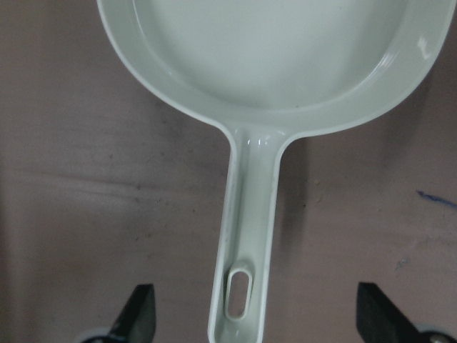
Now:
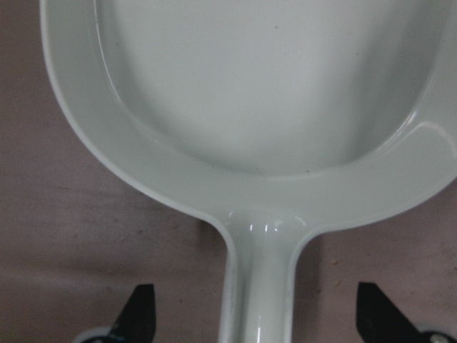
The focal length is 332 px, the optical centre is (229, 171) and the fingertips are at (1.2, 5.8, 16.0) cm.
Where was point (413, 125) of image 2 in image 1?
[386, 65]
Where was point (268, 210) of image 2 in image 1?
[262, 128]
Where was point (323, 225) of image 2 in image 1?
[301, 135]
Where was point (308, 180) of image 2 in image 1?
[297, 112]
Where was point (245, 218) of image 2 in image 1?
[244, 133]
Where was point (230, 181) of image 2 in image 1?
[235, 112]
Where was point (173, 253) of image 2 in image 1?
[188, 172]
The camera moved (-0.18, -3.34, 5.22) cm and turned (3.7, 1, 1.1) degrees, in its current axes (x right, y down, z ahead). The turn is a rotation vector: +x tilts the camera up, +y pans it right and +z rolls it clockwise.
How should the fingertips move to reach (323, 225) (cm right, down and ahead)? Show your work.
Match in image 1: (301, 135)
Lens distortion: small
Corrected for the turn = (301, 135) rotated by (-3.7, -1, -1.1) degrees = (294, 155)
Shift in y = 155 - 225 = -70 px
Pixels from centre = 155 - 171 = -16 px
Depth = (focal length * move down - pixels from centre * move ahead) / shift = (332 * (-3.34) - (-16) * 5.22) / (-70) = (-1108.88 - (-83.52)) / (-70) = -1025.36 / (-70) = 14.6 cm
Right of the camera = (x - centre x) * depth / focal length = (323 - 229) * 14.6 / 332 = 4.1 cm
Down from the camera = (y - centre y) * depth / focal length = (225 - 171) * 14.6 / 332 = 2.4 cm
From the fingertips = (right, down, depth) - fingertips = (4.1, 2.4, 14.6) - (1.2, 5.8, 16.0) = (2.9, -3.4, -1.4) cm
Between the fingers? no
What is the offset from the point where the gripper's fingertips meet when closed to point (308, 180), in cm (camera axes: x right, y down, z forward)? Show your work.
Match in image 1: (297, 112)
Lens distortion: small
Corrected for the turn = (297, 112) rotated by (-3.7, -1, -1.1) degrees = (289, 133)
Shift in y = 133 - 180 = -47 px
Pixels from centre = 133 - 171 = -38 px
Depth = (focal length * move down - pixels from centre * move ahead) / shift = (332 * (-3.34) - (-38) * 5.22) / (-47) = (-1108.88 - (-198.36)) / (-47) = -910.52 / (-47) = 19.4 cm
Right of the camera = (x - centre x) * depth / focal length = (308 - 229) * 19.4 / 332 = 4.6 cm
Down from the camera = (y - centre y) * depth / focal length = (180 - 171) * 19.4 / 332 = 0.5 cm
From the fingertips = (right, down, depth) - fingertips = (4.6, 0.5, 19.4) - (1.2, 5.8, 16.0) = (3.4, -5.3, 3.4) cm
Between the fingers? no
